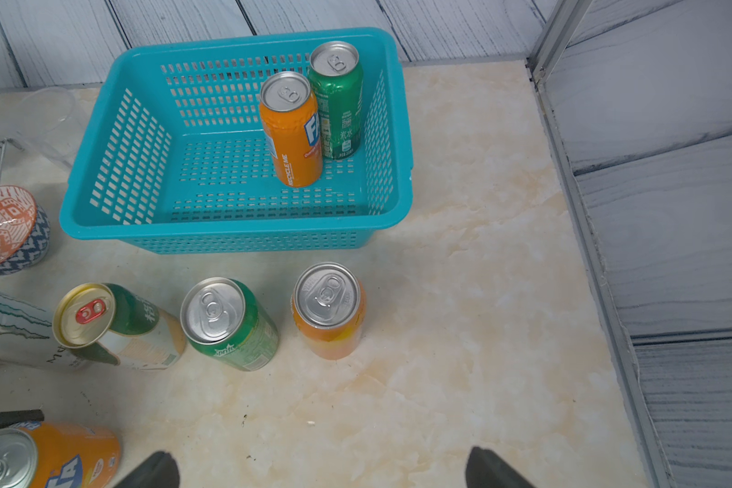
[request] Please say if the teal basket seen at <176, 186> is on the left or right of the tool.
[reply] left
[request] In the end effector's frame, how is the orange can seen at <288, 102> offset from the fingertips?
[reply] left by 39 mm; up by 102 mm; forward by 296 mm
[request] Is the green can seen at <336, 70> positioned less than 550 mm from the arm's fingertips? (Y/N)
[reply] Y
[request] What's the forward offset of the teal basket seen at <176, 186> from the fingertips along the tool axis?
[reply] 379 mm
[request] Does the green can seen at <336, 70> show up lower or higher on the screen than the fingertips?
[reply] higher
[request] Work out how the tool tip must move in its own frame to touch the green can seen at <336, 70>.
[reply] right by 11 mm; up by 132 mm; forward by 325 mm
